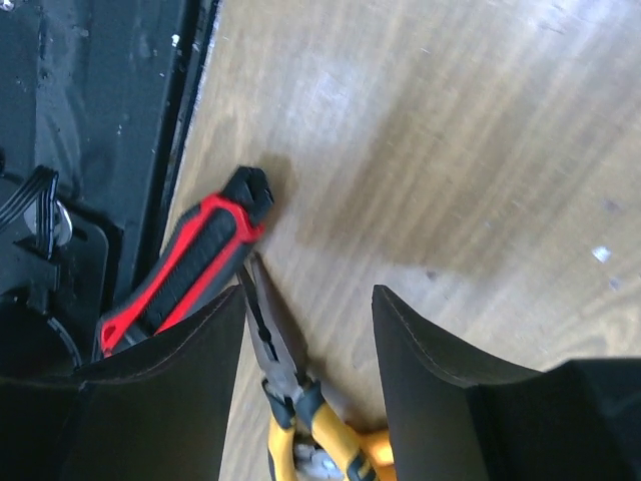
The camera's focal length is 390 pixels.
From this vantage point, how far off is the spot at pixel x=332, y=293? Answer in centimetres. 17.8 cm
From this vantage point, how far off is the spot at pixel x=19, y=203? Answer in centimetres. 20.5 cm
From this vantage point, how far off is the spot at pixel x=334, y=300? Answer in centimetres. 18.0 cm
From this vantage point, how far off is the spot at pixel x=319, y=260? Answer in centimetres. 17.3 cm
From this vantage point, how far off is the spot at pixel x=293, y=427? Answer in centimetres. 20.1 cm
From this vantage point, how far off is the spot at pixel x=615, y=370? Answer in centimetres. 3.3 cm
